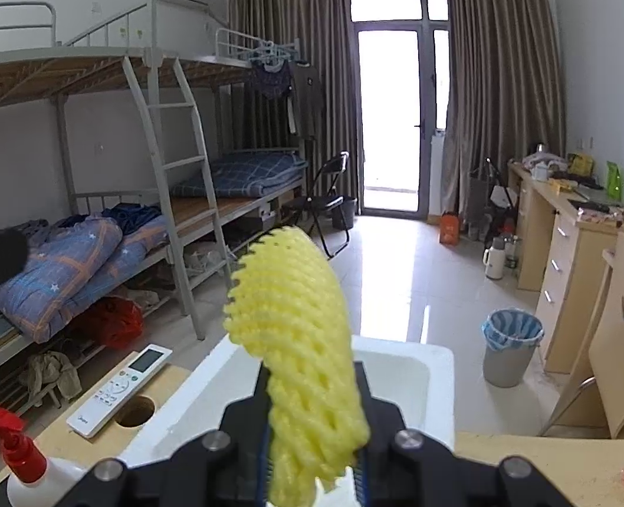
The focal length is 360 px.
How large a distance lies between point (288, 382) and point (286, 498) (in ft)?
0.11

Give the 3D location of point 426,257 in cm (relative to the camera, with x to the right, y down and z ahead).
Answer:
(88.5, 2.3, 270.3)

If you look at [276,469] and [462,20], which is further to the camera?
[462,20]

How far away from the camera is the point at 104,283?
1.36 metres

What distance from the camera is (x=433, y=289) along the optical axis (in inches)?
88.03

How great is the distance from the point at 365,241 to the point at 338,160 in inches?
30.36

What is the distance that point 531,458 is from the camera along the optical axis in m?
0.29

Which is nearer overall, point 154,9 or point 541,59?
point 154,9

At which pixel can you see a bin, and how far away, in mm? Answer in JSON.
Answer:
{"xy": [511, 343], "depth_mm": 1248}

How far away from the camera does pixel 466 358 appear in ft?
5.13

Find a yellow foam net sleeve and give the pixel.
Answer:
[305, 366]

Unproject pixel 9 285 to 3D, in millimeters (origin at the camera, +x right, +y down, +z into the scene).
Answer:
(-1100, 91, 972)

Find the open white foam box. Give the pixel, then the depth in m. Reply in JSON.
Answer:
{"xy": [405, 366], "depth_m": 0.246}

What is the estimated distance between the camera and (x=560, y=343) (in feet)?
4.30

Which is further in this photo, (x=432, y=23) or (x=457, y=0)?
(x=432, y=23)

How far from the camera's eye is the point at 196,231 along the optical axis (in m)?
1.98

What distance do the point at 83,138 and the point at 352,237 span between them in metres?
2.36

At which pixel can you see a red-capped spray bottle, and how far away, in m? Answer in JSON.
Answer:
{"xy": [28, 467], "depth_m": 0.140}

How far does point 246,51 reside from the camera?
2359mm

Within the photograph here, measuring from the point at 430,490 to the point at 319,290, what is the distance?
7.8 cm

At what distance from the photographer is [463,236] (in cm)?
309.7
